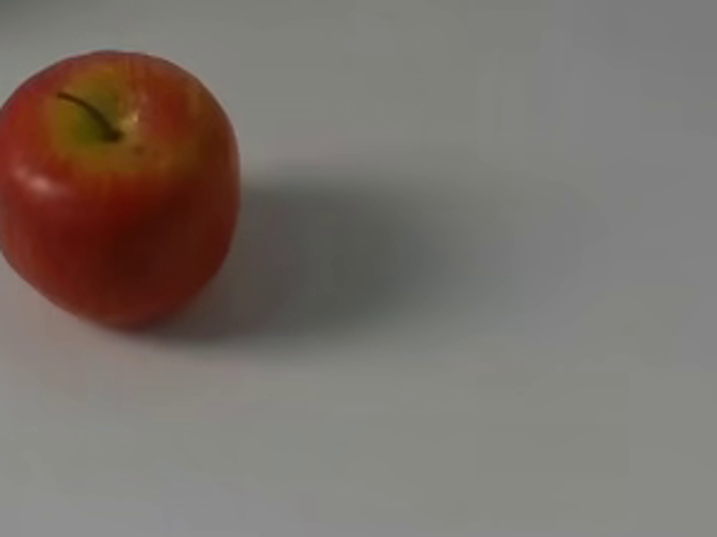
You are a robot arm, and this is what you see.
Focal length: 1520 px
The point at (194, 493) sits 45.1 centimeters from the camera.
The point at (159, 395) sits 47.5 centimeters from the camera.
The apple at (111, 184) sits 44.3 centimeters from the camera.
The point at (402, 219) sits 54.1 centimeters from the camera.
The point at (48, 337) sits 48.6 centimeters from the camera.
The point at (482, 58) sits 60.8 centimeters from the camera.
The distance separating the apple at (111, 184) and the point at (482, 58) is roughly 21.2 centimeters.
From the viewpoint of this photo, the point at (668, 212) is 55.9 centimeters away.
